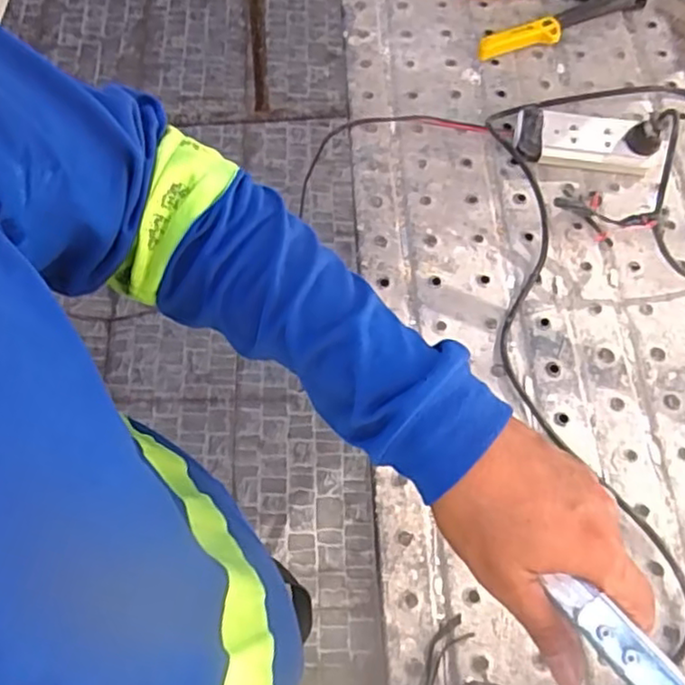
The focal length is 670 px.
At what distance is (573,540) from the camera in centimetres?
29.6

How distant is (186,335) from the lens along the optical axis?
1.665 meters

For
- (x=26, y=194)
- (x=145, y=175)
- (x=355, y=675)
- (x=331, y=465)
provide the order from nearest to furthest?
1. (x=26, y=194)
2. (x=145, y=175)
3. (x=355, y=675)
4. (x=331, y=465)

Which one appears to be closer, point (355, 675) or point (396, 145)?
point (396, 145)

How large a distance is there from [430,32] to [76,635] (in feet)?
2.692

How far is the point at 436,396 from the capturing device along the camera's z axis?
0.999ft

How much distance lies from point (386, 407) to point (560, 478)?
0.089 meters

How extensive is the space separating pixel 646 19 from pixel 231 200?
788 millimetres

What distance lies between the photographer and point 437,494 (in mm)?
310

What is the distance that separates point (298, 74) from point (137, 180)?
1960 mm

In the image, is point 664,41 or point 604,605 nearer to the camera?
point 604,605

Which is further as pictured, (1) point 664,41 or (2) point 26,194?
(1) point 664,41

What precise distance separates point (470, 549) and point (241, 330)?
0.522 ft

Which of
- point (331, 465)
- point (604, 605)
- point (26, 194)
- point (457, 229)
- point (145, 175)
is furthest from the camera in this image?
point (331, 465)

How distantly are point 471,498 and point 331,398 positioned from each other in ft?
0.279

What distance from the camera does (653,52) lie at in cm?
85.5

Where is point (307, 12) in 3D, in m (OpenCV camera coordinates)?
(-0.119, -1.130, 2.283)

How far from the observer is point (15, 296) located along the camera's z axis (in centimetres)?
23.5

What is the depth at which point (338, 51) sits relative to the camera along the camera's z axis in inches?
85.70

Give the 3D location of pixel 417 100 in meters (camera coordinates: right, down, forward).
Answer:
(0.089, -0.287, 0.793)

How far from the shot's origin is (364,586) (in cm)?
144.9

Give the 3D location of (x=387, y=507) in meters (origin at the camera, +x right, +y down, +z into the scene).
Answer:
(0.040, 0.146, 0.591)

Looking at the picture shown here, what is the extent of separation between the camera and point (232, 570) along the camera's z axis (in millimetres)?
337
